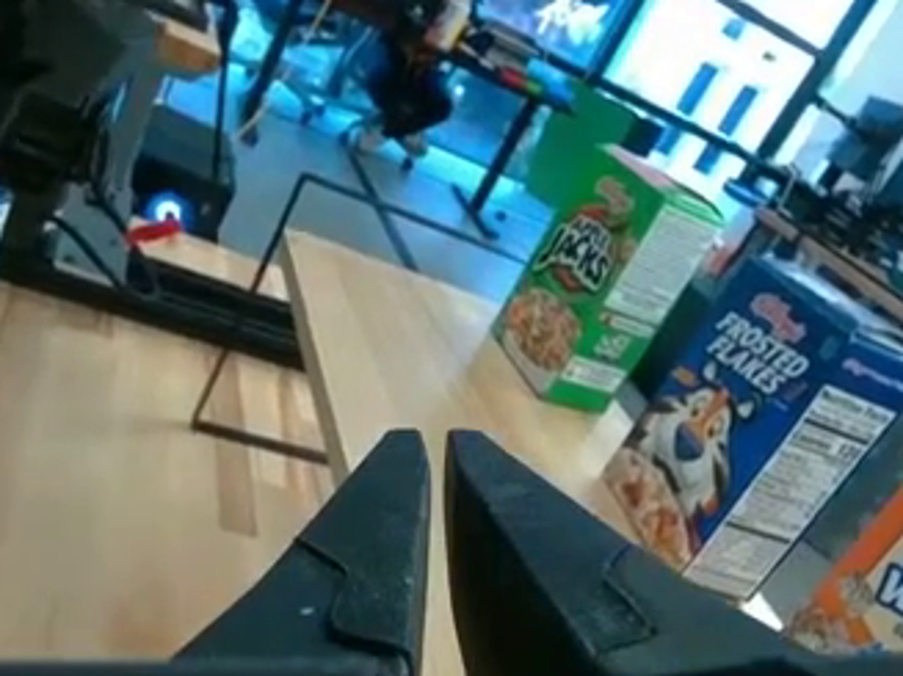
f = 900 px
In the image, does the green cereal box located at x=633, y=233 appear up or down from the blue cereal box located at x=799, y=376? -> up
Across the image, toward the green cereal box located at x=633, y=233, which way does the blue cereal box located at x=799, y=376 need to go? Left or right? -> left
Is the green cereal box located at x=633, y=233 narrow enough for the jaws at an opening of 0.1 metres? (Y/N) -> Y
